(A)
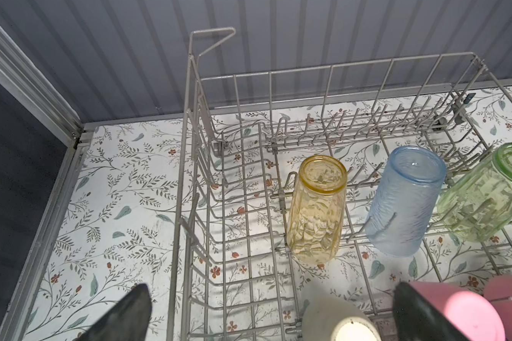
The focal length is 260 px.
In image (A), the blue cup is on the right.
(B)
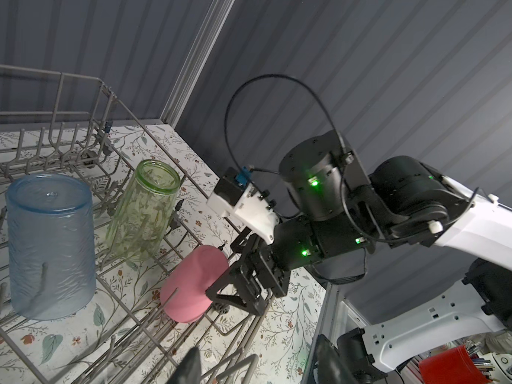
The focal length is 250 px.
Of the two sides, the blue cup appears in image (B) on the left.
